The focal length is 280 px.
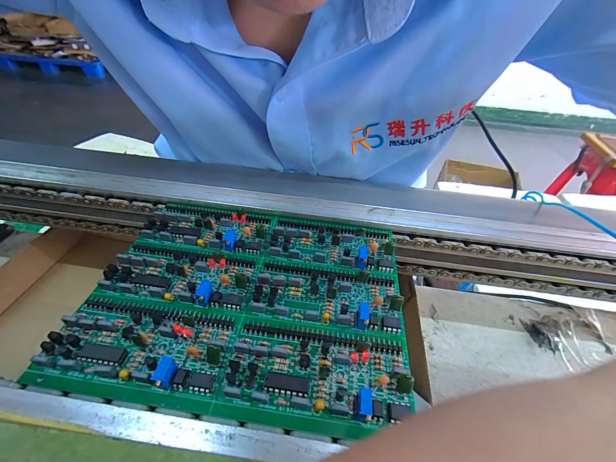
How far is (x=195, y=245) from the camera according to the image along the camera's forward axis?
179 millimetres

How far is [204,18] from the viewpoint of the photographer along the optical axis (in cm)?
15.0

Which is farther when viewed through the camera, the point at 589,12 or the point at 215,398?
the point at 589,12

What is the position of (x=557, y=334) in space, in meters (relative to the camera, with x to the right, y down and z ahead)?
(0.233, 0.096, 0.261)

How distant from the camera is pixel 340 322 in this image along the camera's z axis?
0.146 meters

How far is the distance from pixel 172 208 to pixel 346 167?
0.131 m

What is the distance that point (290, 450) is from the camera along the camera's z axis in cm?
10.1

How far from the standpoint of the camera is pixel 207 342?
5.23 inches

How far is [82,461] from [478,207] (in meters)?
0.263

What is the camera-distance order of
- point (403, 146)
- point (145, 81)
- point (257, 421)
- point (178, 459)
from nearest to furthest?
point (178, 459)
point (257, 421)
point (145, 81)
point (403, 146)

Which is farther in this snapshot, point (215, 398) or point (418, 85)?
point (418, 85)

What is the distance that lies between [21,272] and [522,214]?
0.435 meters

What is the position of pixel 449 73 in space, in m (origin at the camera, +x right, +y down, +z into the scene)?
(0.079, -0.088, 0.156)

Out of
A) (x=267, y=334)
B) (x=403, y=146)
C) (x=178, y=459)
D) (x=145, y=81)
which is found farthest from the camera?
(x=403, y=146)

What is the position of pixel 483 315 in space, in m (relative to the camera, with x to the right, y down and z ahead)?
(0.172, 0.083, 0.274)

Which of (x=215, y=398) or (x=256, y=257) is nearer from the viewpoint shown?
(x=215, y=398)

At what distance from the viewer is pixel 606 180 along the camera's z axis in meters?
1.065

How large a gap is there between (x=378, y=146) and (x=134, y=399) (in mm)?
195

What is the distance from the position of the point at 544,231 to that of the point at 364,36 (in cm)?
18.1

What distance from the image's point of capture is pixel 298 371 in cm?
12.6

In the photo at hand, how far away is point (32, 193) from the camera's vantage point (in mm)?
217

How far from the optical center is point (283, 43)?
0.177m

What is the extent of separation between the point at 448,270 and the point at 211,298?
175 millimetres
